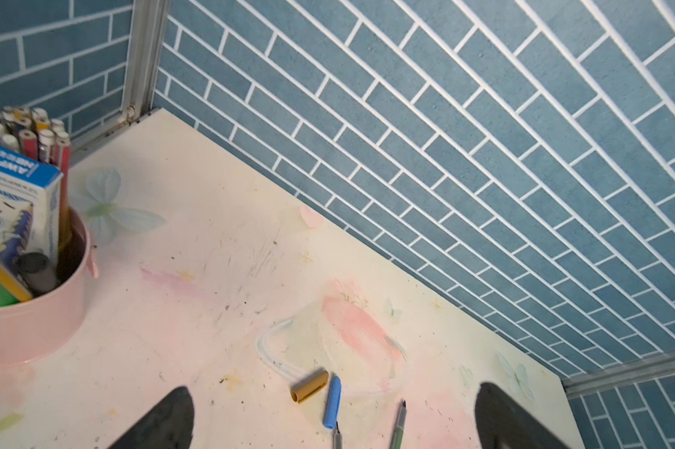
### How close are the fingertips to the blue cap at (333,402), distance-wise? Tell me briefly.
The fingertips are 13.1in from the blue cap at (333,402).

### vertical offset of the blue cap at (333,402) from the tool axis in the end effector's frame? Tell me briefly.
You'd move 11.0in down.

